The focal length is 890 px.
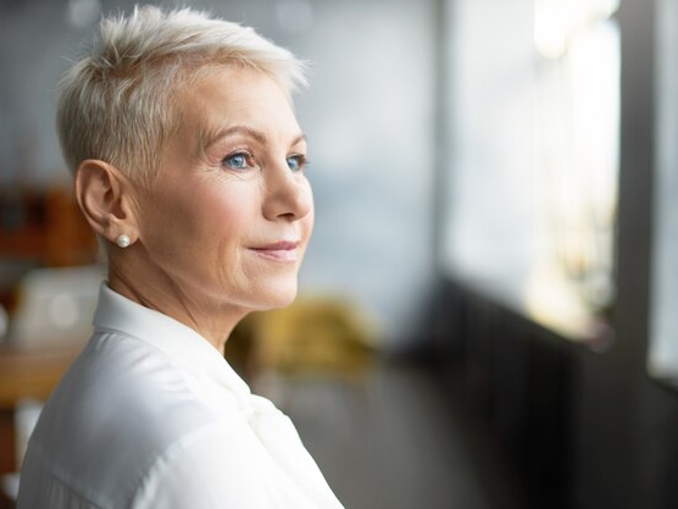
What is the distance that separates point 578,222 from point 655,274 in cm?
225

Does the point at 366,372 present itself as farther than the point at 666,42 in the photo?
Yes

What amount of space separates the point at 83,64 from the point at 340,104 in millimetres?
7697

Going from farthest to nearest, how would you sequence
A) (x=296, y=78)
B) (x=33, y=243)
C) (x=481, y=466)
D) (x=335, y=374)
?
1. (x=33, y=243)
2. (x=335, y=374)
3. (x=481, y=466)
4. (x=296, y=78)

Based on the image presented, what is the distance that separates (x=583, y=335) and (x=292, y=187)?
142 inches

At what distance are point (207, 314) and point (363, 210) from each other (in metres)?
7.68

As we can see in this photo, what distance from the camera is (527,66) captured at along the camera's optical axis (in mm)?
6952

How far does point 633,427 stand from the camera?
3.27m

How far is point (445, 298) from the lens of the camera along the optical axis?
27.3ft

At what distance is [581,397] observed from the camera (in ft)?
13.2

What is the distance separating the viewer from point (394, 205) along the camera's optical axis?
853 cm

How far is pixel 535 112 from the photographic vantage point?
22.1ft

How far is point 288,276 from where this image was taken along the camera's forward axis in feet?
2.77

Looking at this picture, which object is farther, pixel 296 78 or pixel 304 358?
pixel 304 358

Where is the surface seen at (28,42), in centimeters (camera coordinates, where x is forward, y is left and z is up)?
(811, 283, 194)

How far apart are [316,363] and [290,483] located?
5.21m

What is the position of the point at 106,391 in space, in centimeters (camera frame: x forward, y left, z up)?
(73, 19, -11)

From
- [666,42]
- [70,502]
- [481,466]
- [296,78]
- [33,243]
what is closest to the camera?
[70,502]

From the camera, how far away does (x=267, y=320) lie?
19.6 ft

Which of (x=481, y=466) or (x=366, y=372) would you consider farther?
(x=366, y=372)

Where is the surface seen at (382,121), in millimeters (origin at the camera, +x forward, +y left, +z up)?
(8492, -411, 1263)

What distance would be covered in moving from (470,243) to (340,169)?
1.49 metres

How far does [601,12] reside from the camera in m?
4.76
